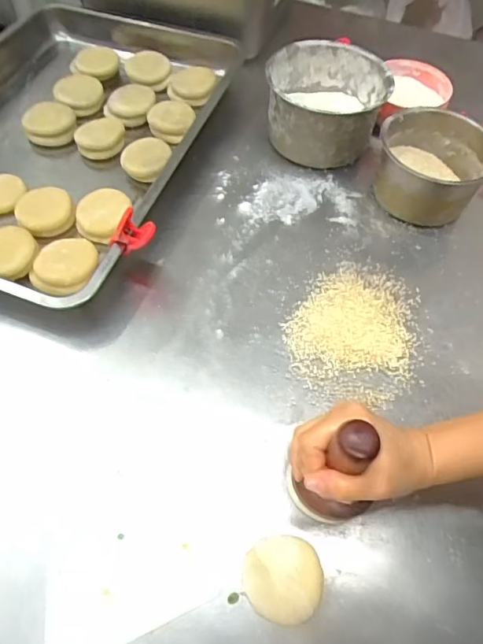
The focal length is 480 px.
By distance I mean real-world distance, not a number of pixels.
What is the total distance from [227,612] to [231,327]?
247 millimetres

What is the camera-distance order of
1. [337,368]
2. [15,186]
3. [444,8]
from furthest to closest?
1. [444,8]
2. [15,186]
3. [337,368]

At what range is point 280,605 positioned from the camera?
0.348 metres

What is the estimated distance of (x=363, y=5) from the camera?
4.688 ft

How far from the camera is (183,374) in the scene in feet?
1.498

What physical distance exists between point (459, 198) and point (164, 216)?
33.7 cm

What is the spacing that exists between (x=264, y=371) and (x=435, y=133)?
38.1cm

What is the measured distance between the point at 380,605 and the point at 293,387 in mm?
187

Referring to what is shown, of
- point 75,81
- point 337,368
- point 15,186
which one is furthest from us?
point 75,81

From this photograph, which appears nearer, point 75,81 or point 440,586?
point 440,586

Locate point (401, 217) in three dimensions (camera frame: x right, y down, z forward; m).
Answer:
(0.193, -0.126, 0.576)

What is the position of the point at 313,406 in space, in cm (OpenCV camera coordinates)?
(6.7, 7.9, 44.6)

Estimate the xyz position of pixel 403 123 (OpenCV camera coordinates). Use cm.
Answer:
(19.7, -24.0, 57.7)

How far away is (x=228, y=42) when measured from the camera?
676 mm

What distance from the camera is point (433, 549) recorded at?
382mm

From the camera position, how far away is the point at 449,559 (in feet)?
1.238

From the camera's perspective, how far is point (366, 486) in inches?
12.47

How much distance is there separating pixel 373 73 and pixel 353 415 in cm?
48.1

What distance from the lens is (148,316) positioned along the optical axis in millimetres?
492

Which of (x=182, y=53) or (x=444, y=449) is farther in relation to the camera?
(x=182, y=53)

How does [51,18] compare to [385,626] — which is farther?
[51,18]

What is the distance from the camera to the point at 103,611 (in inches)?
13.93

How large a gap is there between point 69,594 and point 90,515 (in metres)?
0.056
